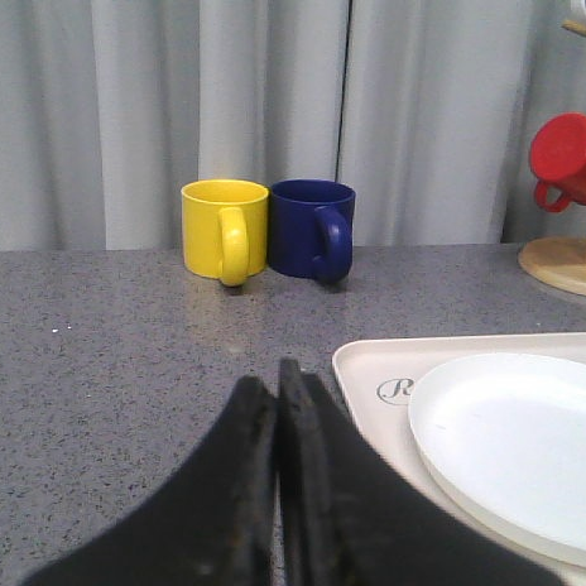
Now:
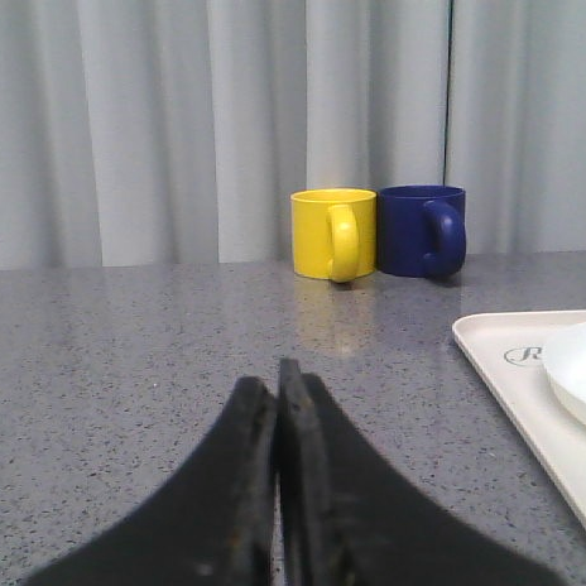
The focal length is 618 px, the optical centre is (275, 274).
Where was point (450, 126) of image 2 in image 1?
[344, 121]
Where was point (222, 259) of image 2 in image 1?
[110, 245]
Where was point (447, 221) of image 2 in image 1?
[336, 231]
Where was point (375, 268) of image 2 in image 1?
[266, 265]
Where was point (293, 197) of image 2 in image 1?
[184, 192]
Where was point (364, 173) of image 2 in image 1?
[258, 163]
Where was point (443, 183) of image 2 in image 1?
[336, 178]
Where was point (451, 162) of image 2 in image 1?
[344, 155]
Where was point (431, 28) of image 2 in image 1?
[328, 19]
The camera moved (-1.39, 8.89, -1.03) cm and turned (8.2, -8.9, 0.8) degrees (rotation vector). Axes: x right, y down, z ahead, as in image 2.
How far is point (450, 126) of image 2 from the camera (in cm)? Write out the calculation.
Match in image 1: (344, 121)
Lens distortion: small
Without the rotation = (344, 121) rotated by (-8.2, 8.9, -0.8) degrees = (439, 208)
Shift in y = 208 - 126 = 82 px
Pixels from centre = 208 - 274 = -66 px
Depth = (focal length * move down - pixels from centre * move ahead) / shift = (618 * 8.89 - (-66) * (-1.03)) / 82 = (5494.02 - 67.98) / 82 = 5426.04 / 82 = 66.2 cm
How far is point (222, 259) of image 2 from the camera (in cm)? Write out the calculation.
Match in image 1: (110, 245)
Lens distortion: small
Without the rotation = (110, 245) rotated by (-8.2, 8.9, -0.8) degrees = (209, 335)
Shift in y = 335 - 259 = 76 px
Pixels from centre = 335 - 274 = 61 px
Depth = (focal length * move down - pixels from centre * move ahead) / shift = (618 * 8.89 - 61 * (-1.03)) / 76 = (5494.02 - (-62.83)) / 76 = 5556.85 / 76 = 73.1 cm
